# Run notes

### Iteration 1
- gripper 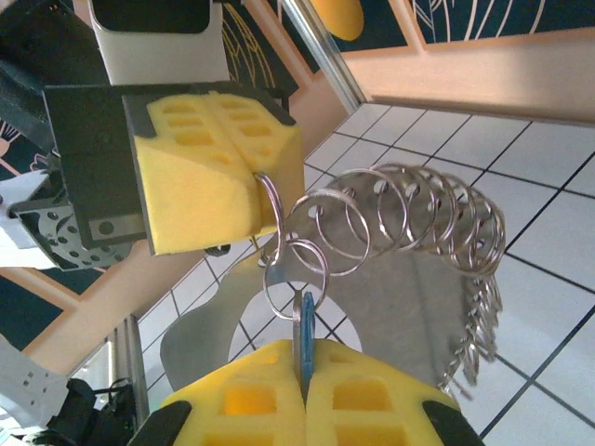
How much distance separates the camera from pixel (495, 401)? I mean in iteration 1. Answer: 31.9cm.
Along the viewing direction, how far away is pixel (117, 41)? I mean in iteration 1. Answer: 13.7cm.

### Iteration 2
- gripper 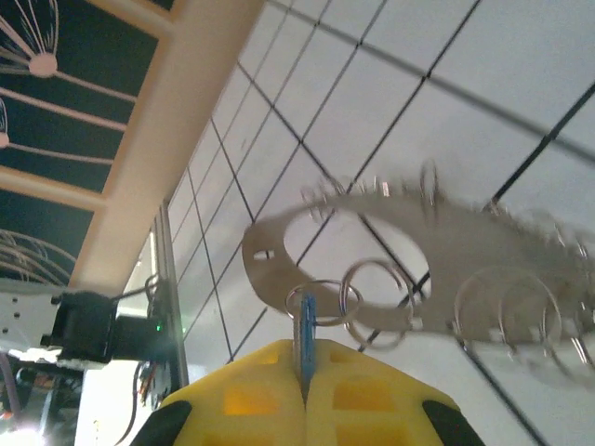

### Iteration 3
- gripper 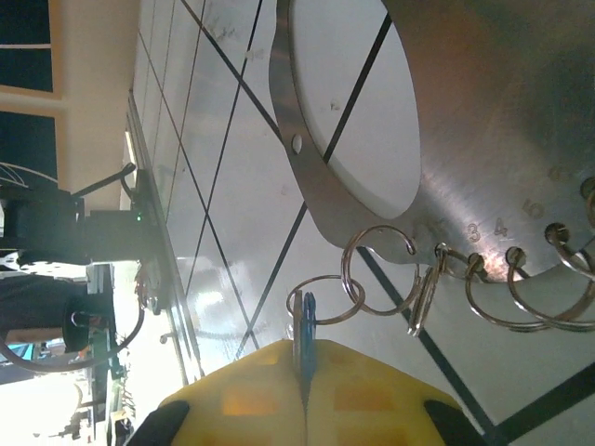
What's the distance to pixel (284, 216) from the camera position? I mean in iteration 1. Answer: 9.7cm.
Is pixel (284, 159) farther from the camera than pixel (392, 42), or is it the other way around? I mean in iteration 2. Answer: Pixel (284, 159).
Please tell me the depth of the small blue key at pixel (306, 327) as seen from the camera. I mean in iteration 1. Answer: 8.0cm.
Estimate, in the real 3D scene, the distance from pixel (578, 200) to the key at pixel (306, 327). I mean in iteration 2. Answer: 14.5cm.
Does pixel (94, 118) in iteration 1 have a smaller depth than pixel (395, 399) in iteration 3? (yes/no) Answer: No.
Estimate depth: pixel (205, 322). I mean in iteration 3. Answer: 27.9cm.
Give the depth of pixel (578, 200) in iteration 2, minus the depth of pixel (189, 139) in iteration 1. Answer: 5.0cm.
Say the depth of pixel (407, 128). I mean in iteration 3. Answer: 10.7cm.
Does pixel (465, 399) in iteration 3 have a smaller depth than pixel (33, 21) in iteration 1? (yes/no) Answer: Yes.
